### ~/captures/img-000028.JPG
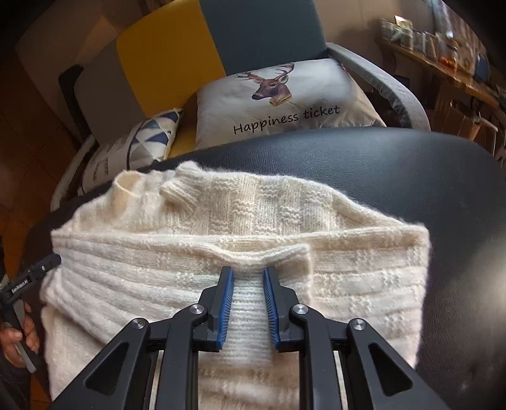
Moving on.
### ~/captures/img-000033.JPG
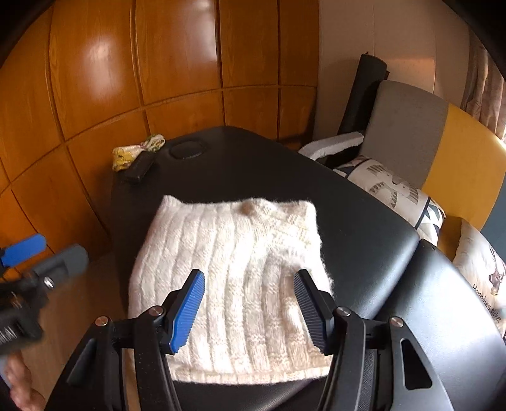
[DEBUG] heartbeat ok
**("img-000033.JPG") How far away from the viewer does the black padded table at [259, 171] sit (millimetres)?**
The black padded table at [259, 171] sits about 517 mm away.

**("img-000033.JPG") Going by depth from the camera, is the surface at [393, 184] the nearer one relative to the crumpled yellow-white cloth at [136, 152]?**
no

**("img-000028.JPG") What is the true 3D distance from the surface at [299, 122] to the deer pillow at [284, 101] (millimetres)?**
That's roughly 67 mm.

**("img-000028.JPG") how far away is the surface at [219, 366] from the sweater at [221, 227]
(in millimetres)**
About 105 mm apart.

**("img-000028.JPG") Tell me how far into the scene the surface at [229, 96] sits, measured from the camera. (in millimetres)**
447 mm or so.

